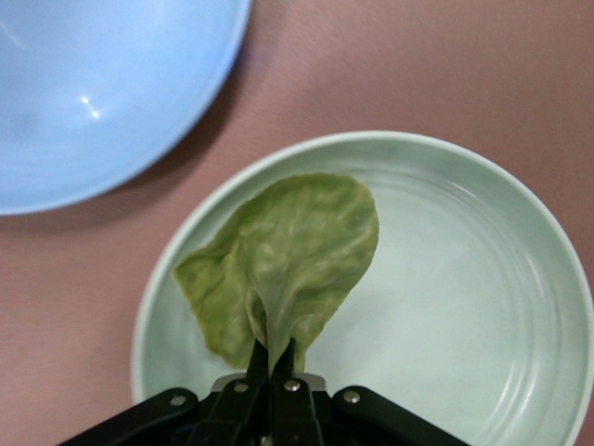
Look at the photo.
Operator: What distance separates the leaf @ x=288, y=261 from the camera (cm)? Reply in plain English.
Robot: The photo places the leaf @ x=288, y=261 at a depth of 15.1 cm.
Operator: Distance of the spot at pixel x=300, y=345 relative to the leaf @ x=288, y=261 (cm)? Reply in plain English.
Robot: From the leaf @ x=288, y=261 to the spot at pixel x=300, y=345 it is 3.5 cm.
Operator: Give me the direct distance from the spot at pixel x=170, y=180 to the spot at pixel x=207, y=339. Measure in cm. Reply in plain English.
Robot: A straight line from the spot at pixel x=170, y=180 to the spot at pixel x=207, y=339 would be 7.3 cm long.
Operator: I need the actual distance from the spot at pixel x=84, y=124 to the spot at pixel x=440, y=389, not the on-screen one. Measure in cm. Reply in plain English.
Robot: Going straight from the spot at pixel x=84, y=124 to the spot at pixel x=440, y=389 covers 20.7 cm.
Operator: what depth is the spot at pixel x=207, y=339 at
Measure in cm. Reply in plain English.
Robot: In this image, the depth of the spot at pixel x=207, y=339 is roughly 15.3 cm.
Operator: From this vantage point, how far off is the spot at pixel x=300, y=345 (cm)? Reply in plain English.
Robot: The spot at pixel x=300, y=345 has a depth from the camera of 15.0 cm.
